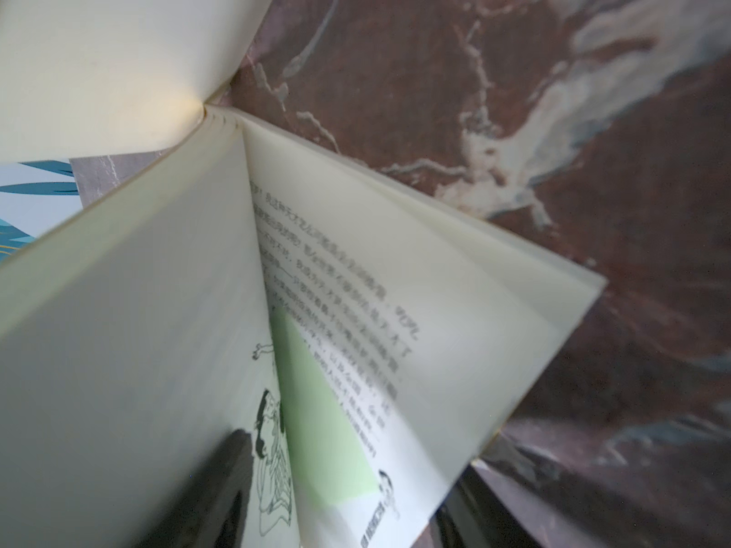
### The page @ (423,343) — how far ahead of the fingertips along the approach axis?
0.7 cm

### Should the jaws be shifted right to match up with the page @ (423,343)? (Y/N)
Y

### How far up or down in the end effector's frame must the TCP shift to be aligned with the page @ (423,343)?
up: 3.1 cm

